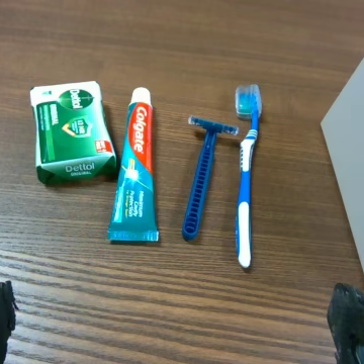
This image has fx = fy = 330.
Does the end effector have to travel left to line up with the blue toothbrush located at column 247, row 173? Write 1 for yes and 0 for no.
0
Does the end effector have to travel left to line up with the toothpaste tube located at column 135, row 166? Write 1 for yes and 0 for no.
1
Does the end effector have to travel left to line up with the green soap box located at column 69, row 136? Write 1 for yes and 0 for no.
1
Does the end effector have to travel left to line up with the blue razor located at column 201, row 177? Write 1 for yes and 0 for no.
0
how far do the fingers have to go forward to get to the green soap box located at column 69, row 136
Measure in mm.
161 mm
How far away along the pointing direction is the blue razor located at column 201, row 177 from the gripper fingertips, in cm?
16.4 cm
